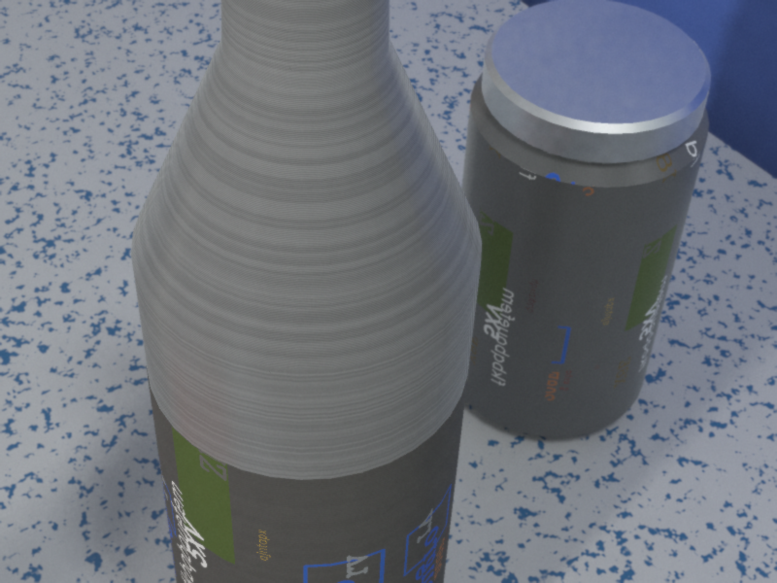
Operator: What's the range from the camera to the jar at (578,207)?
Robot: 40.6 cm.
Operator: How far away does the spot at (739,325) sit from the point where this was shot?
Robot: 53.5 cm.
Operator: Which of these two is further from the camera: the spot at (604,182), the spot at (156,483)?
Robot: The spot at (156,483).
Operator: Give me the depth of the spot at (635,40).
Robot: 42.0 cm.
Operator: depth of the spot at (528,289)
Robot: 43.6 cm.
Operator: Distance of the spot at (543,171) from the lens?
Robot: 40.2 cm.
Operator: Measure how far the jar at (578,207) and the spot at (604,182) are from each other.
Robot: 1.2 cm.
